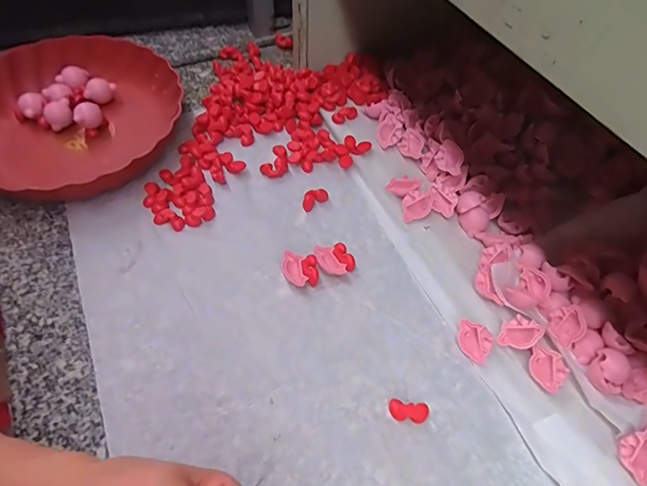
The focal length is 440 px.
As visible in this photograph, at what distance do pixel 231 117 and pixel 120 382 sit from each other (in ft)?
1.027

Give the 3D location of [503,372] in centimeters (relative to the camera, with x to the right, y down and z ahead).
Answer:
(15.3, 11.0, 37.3)

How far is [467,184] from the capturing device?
459 millimetres

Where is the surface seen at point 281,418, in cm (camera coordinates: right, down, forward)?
(-3.4, 14.1, 35.1)

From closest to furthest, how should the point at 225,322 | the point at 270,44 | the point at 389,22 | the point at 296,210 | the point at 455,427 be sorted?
the point at 455,427, the point at 225,322, the point at 296,210, the point at 389,22, the point at 270,44

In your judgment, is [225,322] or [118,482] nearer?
[118,482]

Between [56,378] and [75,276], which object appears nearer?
[56,378]

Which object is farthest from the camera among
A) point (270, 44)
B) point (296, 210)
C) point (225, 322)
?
point (270, 44)

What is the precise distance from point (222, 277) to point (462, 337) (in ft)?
0.746

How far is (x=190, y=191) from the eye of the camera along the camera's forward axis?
0.461 m

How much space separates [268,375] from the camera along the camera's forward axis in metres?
0.368

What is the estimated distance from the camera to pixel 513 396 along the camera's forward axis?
0.364 meters

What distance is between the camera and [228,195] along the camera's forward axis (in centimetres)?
47.4

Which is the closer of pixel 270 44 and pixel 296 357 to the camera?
pixel 296 357

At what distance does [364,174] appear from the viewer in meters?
0.500

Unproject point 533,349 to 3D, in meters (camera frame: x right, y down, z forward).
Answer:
(0.177, 0.090, 0.367)

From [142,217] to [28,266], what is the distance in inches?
4.39

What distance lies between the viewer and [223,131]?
51.3cm

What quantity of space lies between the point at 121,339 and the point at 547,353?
0.361 metres

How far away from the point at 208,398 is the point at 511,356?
25.8 cm

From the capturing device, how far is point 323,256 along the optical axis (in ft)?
1.389

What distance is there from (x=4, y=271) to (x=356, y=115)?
0.403m

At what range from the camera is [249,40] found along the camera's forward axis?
2.032 ft
